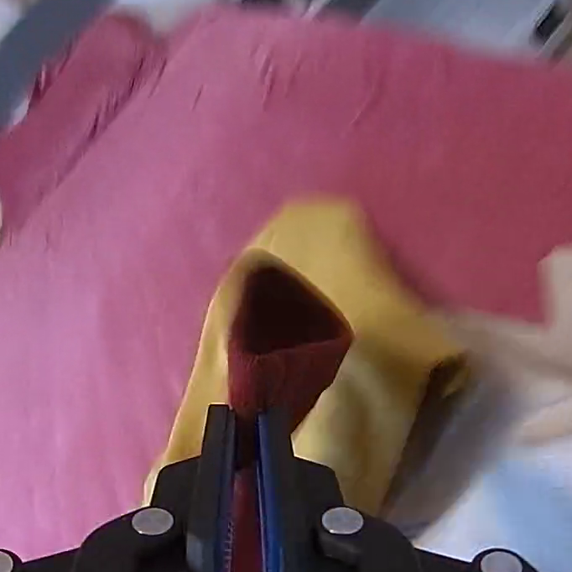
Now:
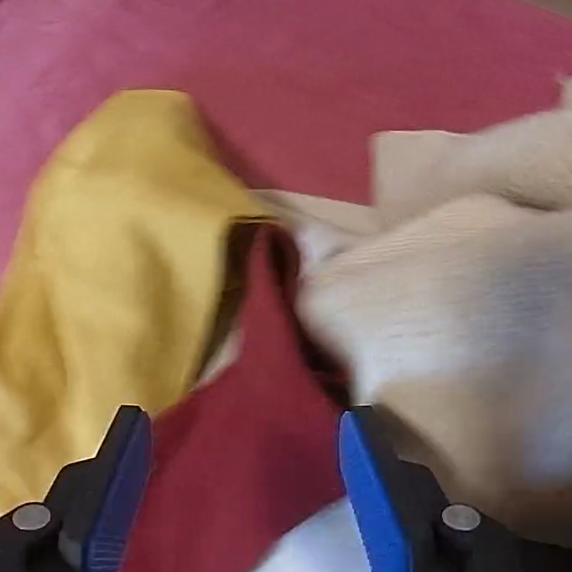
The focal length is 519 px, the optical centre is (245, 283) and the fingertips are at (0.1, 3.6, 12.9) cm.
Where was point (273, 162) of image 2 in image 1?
[449, 280]
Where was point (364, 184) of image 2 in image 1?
[540, 303]
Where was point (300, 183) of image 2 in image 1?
[478, 302]
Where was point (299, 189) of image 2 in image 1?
[477, 308]
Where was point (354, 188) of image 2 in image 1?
[531, 306]
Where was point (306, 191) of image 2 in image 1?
[484, 310]
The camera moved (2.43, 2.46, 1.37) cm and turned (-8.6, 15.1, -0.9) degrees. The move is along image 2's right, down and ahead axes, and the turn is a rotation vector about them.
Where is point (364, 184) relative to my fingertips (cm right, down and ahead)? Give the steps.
Same point in image 1: (540, 303)
Lens distortion: too large to triangulate
Depth ≈ 26.3 cm
Right of the camera ≈ 6.2 cm
Down from the camera ≈ -5.2 cm
Offset = (right, down, depth) − fingertips = (6.2, -5.2, 26.3) − (0.1, 3.6, 12.9) = (6.1, -8.8, 13.4) cm
Between the fingers? no
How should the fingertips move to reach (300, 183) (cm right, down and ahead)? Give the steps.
Same point in image 1: (478, 302)
Lens distortion: too large to triangulate
Depth ≈ 28.4 cm
Right of the camera ≈ 3.1 cm
Down from the camera ≈ -5.6 cm
Offset = (right, down, depth) − fingertips = (3.1, -5.6, 28.4) − (0.1, 3.6, 12.9) = (3.0, -9.2, 15.5) cm
Between the fingers? no
